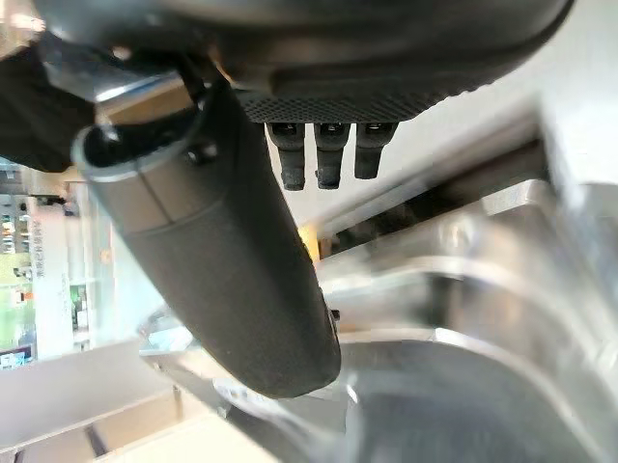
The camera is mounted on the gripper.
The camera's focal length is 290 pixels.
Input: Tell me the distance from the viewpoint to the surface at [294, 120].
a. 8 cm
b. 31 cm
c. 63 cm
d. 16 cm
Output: a.
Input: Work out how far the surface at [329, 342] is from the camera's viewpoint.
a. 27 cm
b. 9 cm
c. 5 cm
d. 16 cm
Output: b.
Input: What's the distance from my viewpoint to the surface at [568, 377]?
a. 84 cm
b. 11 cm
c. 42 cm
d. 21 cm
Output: b.
